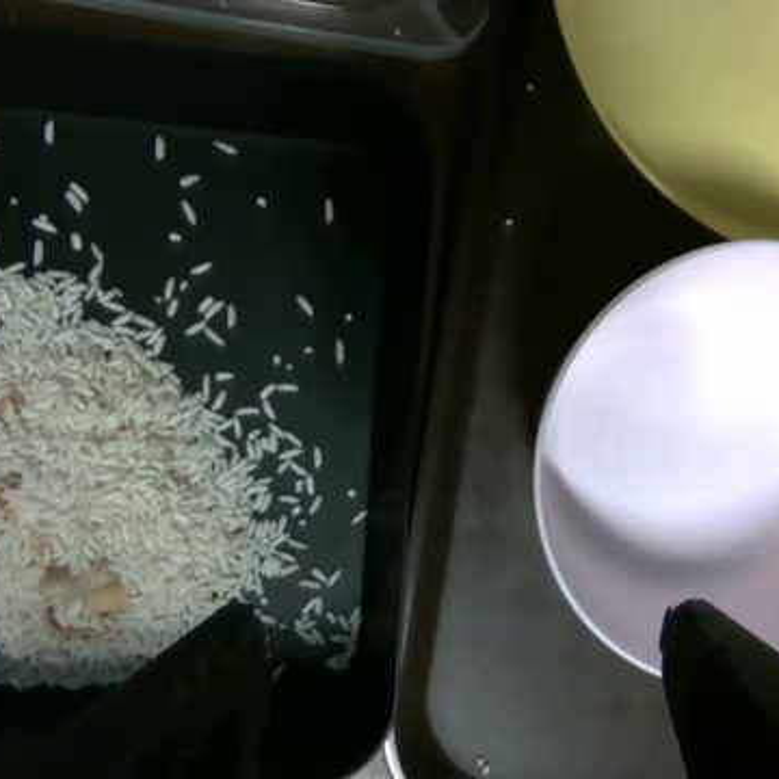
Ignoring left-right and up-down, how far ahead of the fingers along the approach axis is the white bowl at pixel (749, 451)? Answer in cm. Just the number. 13
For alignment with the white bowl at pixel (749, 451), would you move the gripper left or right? right
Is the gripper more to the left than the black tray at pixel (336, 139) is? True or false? false
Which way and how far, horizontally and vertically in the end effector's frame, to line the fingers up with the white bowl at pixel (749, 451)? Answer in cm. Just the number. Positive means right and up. (10, -5)
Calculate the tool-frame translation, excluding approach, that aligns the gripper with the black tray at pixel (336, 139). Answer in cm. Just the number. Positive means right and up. (-4, 5)
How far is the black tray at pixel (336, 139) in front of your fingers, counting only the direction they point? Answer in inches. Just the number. 6
